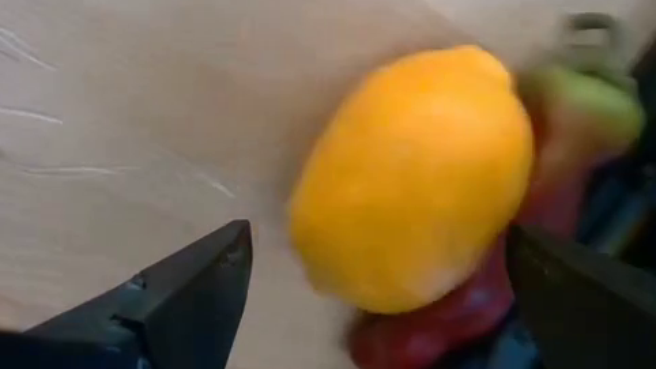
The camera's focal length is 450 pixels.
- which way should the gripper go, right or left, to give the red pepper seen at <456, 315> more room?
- Left.
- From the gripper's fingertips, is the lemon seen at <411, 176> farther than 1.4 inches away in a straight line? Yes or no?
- No.
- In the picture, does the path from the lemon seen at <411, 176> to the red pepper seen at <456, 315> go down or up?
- Down.
